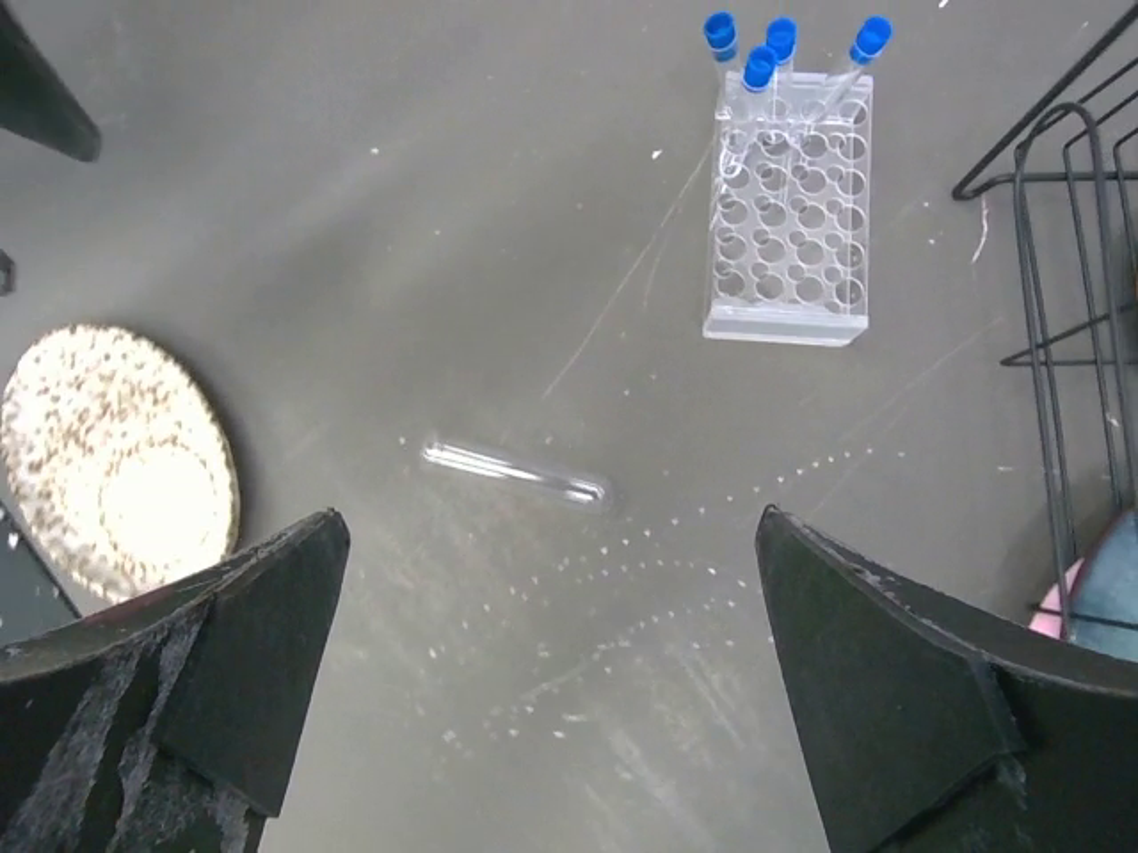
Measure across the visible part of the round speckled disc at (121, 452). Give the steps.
True size ≈ 11.6 cm
Edge pixels: (14, 497), (213, 415)
Size in the image = √((213 - 14)² + (497 - 415)²) = 215 px
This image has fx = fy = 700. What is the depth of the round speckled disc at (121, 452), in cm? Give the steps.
Depth = focal length × true size / size in the image = 700 × 11.6 / 215 = 37.8 cm
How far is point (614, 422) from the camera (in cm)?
36.9
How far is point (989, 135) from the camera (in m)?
0.38
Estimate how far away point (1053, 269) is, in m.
0.37
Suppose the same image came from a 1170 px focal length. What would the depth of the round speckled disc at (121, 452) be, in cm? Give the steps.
Depth = focal length × true size / size in the image = 1170 × 11.6 / 215 = 63.1 cm
